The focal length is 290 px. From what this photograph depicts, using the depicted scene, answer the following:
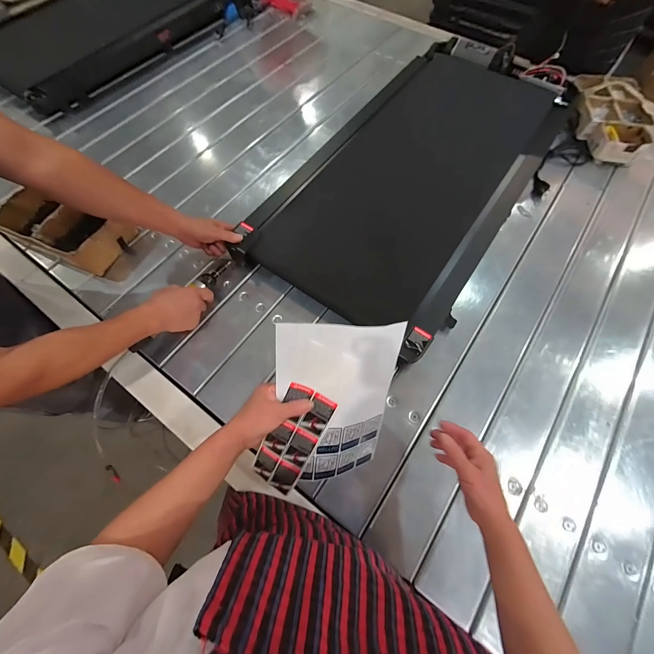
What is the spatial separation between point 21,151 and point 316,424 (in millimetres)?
642

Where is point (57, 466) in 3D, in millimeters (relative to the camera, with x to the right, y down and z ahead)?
(-1304, 678, 1416)

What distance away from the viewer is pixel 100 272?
2.288 ft

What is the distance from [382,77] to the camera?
107.0 cm

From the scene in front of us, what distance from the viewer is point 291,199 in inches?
28.50

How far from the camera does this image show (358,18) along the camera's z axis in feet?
4.342

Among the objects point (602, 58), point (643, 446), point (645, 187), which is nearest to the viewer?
point (643, 446)

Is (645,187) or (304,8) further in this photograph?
(304,8)

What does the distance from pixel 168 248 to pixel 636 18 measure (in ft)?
5.279

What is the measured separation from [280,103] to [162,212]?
77.1 cm

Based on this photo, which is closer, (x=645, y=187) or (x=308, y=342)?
(x=308, y=342)

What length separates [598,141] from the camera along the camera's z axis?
85.4cm

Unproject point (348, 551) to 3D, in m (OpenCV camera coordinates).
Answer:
(0.019, 0.202, 0.263)

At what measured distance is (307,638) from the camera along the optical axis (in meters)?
0.175

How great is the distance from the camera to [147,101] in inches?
42.09

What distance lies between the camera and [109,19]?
1.340 meters

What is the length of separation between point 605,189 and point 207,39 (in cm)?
153.1

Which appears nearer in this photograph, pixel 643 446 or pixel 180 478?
pixel 180 478

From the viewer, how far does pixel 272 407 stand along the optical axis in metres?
0.383

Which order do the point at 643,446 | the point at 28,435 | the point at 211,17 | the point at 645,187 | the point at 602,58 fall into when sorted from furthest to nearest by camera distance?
the point at 28,435, the point at 211,17, the point at 602,58, the point at 645,187, the point at 643,446

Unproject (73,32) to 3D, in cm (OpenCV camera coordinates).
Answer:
(-109.7, -127.4, 126.4)

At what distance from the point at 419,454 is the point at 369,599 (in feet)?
1.132

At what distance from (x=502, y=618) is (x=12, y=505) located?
1.965 metres
